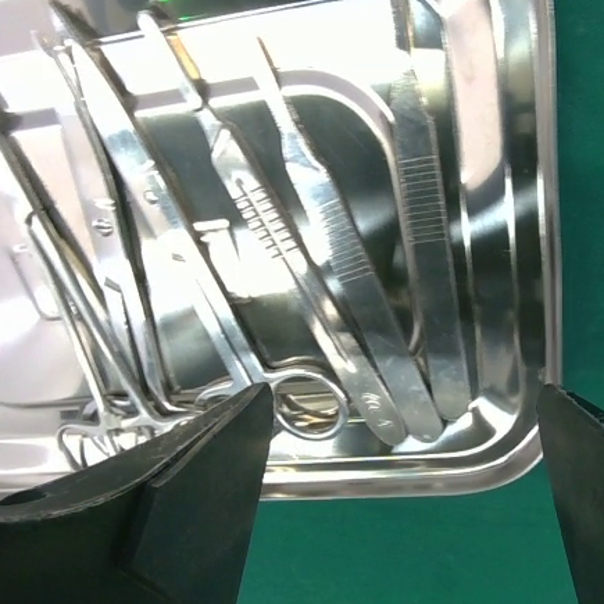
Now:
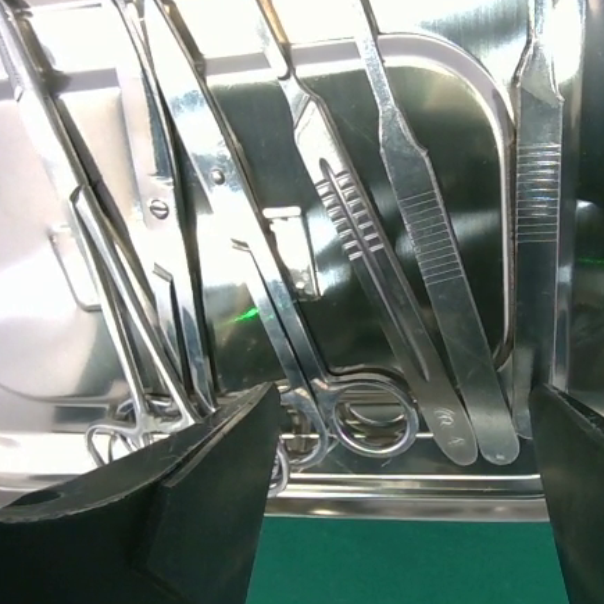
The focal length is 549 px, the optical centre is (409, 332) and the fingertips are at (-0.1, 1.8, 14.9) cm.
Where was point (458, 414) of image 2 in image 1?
[384, 399]
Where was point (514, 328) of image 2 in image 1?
[421, 320]
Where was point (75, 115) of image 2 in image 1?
[27, 150]
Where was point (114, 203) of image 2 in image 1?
[66, 224]
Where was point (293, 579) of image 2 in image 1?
[257, 562]
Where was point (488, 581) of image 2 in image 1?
[434, 554]
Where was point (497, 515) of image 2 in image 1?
[435, 491]
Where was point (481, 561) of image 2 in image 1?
[426, 536]
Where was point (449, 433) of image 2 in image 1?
[377, 417]
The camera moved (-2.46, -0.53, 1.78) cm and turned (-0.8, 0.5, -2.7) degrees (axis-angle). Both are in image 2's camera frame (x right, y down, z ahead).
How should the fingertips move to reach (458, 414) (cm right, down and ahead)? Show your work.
Match in image 1: (384, 399)
Lens distortion: small
With the camera's turn undone = (384, 399) rotated by (0.8, -0.5, 2.7) degrees = (376, 390)
Disparity in x = 376 - 458 = -82 px
Pixels from centre = 376 - 409 = -33 px
Depth = (focal length * move right - pixels from centre * move ahead) / disparity = (549 * (-2.46) - (-33) * 1.78) / (-82) = (-1350.54 - (-58.74)) / (-82) = -1291.8 / (-82) = 15.8 cm
Right of the camera = (x - centre x) * depth / focal length = (458 - 409) * 15.8 / 549 = 1.4 cm
Down from the camera = (y - centre y) * depth / focal length = (414 - 332) * 15.8 / 549 = 2.4 cm
From the fingertips = (right, down, depth) - fingertips = (1.4, 2.4, 15.8) - (-0.1, 1.8, 14.9) = (1.5, 0.6, 0.9) cm
Is that point where the fingertips would close? yes
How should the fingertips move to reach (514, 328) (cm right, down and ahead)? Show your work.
Match in image 1: (421, 320)
Lens distortion: small
With the camera's turn undone = (421, 320) rotated by (0.8, -0.5, 2.7) degrees = (417, 313)
Disparity in x = 417 - 514 = -97 px
Pixels from centre = 417 - 409 = 8 px
Depth = (focal length * move right - pixels from centre * move ahead) / disparity = (549 * (-2.46) - 8 * 1.78) / (-97) = (-1350.54 - 14.24) / (-97) = -1364.78 / (-97) = 14.1 cm
Right of the camera = (x - centre x) * depth / focal length = (514 - 409) * 14.1 / 549 = 2.7 cm
Down from the camera = (y - centre y) * depth / focal length = (328 - 332) * 14.1 / 549 = -0.1 cm
From the fingertips = (right, down, depth) - fingertips = (2.7, -0.1, 14.1) - (-0.1, 1.8, 14.9) = (2.8, -1.9, -0.8) cm
Is that point where the fingertips would close? no
